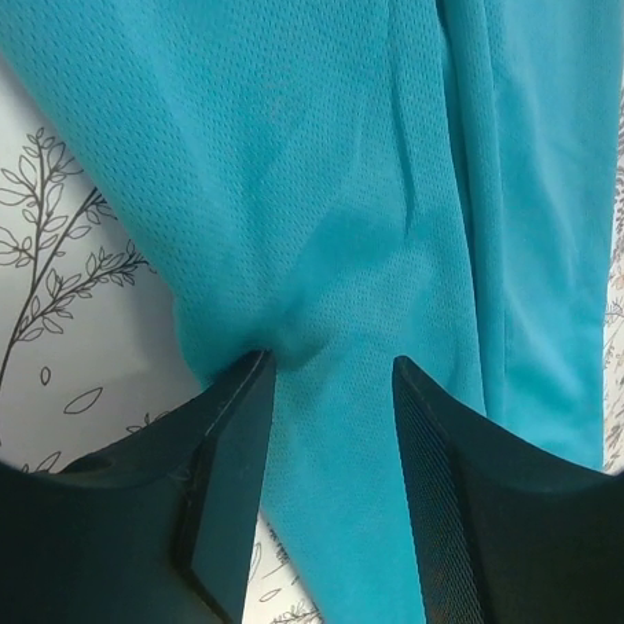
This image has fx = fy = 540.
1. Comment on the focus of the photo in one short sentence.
The image is a little soft, with some blur near the gripper tips.
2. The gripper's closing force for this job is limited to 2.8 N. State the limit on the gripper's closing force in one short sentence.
The closing force is limited to 2.8 N.
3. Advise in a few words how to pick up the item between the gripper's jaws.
Pinch a raised fold gently, then lift slowly
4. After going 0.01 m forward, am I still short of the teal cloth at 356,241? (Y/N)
Y
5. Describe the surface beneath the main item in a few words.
White surface with dark leafy branch drawings
